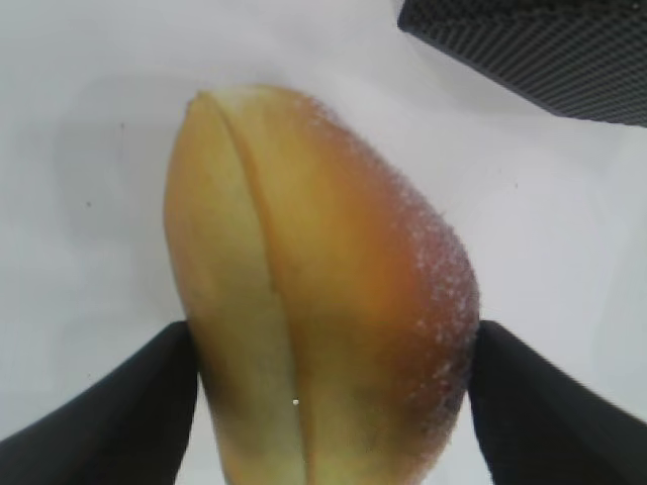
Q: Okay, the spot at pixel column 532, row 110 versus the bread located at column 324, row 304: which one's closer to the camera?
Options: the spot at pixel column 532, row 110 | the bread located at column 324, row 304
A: the bread located at column 324, row 304
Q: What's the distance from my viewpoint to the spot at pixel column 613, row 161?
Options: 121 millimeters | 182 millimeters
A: 182 millimeters
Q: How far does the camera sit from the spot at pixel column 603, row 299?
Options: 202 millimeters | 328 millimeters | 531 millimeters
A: 202 millimeters
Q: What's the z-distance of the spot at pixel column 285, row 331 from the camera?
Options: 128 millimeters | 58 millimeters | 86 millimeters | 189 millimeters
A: 86 millimeters
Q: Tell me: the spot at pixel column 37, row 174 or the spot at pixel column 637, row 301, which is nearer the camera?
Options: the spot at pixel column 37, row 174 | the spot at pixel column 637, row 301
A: the spot at pixel column 37, row 174
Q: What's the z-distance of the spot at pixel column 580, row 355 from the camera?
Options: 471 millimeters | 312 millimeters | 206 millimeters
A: 206 millimeters
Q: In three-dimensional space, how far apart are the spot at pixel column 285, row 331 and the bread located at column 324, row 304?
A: 8 millimeters.
